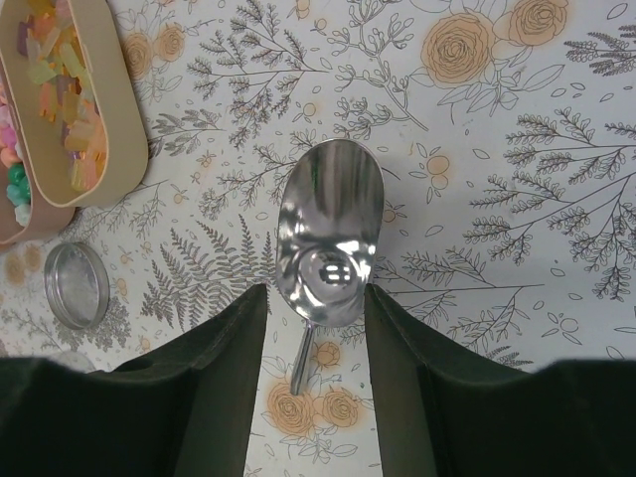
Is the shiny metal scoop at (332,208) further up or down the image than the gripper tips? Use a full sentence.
In the image, the shiny metal scoop at (332,208) appears further up.
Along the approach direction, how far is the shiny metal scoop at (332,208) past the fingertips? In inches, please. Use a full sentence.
In the pointing direction, the distance still to close between the jaws and the shiny metal scoop at (332,208) is 2.3 in.
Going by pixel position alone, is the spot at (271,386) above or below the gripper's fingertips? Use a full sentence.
In the 2D image, the spot at (271,386) is below the gripper's fingertips.
